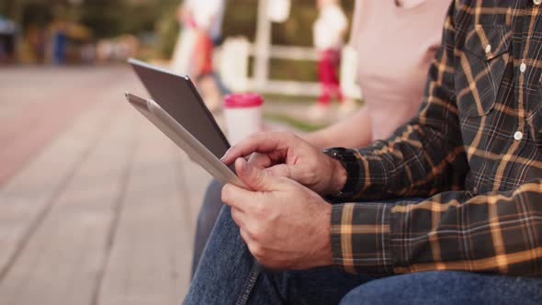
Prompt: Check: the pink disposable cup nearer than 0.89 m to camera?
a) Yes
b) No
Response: b

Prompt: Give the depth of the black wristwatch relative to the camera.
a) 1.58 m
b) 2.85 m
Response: a

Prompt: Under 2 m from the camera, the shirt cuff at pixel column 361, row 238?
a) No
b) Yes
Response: b

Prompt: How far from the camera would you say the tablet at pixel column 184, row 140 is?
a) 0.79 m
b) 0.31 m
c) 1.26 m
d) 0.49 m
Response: c

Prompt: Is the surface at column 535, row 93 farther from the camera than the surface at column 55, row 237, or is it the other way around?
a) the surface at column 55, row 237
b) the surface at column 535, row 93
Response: a

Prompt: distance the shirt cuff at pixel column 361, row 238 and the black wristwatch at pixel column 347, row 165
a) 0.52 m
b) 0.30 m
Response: b

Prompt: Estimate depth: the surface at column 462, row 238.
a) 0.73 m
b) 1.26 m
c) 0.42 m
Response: b

